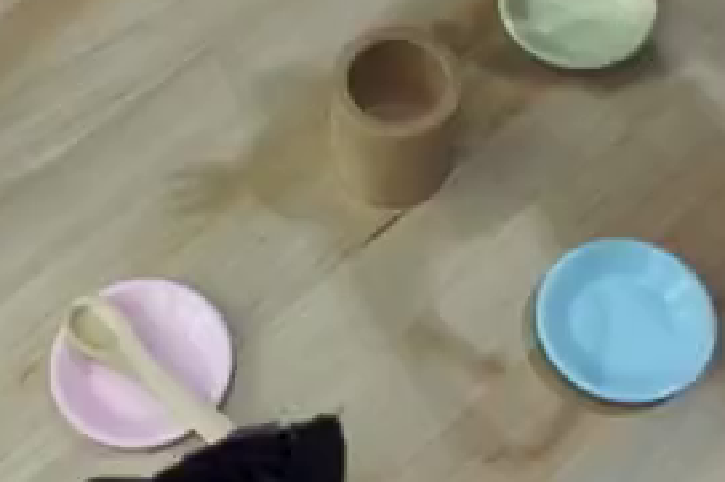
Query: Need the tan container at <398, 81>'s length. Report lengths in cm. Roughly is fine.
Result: I'd put the tan container at <398, 81> at 8 cm.
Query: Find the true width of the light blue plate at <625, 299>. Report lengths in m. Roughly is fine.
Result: About 0.08 m, judging by the image.
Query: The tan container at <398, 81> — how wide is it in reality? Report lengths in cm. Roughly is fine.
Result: Close to 5 cm.
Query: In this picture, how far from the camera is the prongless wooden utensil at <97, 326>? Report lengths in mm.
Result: I'd estimate 424 mm.
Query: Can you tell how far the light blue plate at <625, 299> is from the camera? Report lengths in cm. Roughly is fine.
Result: Roughly 44 cm from the viewpoint.
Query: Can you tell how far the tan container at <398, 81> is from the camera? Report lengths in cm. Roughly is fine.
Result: That's 44 cm.
